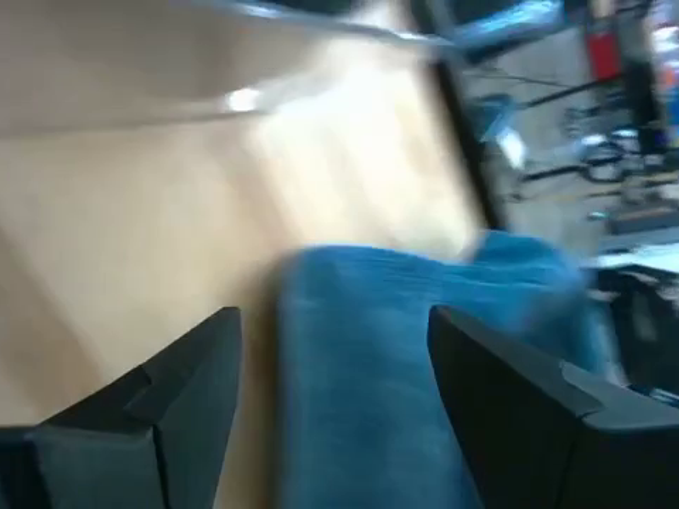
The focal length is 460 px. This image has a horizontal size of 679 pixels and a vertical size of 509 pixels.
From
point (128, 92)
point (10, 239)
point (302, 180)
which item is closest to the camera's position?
point (10, 239)

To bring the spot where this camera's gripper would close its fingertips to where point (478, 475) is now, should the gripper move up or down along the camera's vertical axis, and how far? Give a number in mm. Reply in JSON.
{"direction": "down", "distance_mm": 23}

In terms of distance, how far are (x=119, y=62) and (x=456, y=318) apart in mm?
126

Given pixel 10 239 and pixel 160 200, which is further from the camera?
pixel 160 200

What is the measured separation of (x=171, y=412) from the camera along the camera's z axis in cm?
5.8

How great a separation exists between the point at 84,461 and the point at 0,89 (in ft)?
0.376

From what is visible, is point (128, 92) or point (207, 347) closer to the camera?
point (207, 347)

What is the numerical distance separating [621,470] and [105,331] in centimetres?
11.7

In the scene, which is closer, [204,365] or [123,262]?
[204,365]

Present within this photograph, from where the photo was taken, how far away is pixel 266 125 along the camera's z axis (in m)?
0.190

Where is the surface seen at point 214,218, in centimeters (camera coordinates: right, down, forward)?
(-4.4, -1.3, 15.9)

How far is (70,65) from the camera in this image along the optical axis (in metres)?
0.124

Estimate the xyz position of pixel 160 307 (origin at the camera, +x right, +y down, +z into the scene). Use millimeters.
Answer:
(-55, 16, 136)

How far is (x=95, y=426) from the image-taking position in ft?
0.173

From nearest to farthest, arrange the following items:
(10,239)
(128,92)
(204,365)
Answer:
(204,365)
(10,239)
(128,92)

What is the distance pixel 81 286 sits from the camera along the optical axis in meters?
0.116

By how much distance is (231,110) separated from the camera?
17.5 cm

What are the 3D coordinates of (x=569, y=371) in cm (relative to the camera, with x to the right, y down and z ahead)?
(3.6, 1.9, 7.6)

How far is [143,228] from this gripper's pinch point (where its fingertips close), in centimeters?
7.2

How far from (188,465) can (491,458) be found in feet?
0.171

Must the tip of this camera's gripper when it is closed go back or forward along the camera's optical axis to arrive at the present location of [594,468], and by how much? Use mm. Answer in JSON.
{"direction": "back", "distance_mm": 49}

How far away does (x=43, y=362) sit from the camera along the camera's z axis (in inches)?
4.23

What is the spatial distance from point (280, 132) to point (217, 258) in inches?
2.71

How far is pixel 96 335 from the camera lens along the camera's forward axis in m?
0.119

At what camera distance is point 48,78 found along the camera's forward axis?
0.396 ft

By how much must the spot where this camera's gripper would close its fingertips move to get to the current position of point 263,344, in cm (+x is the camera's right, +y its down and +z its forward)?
(-2.9, 1.4, 5.8)
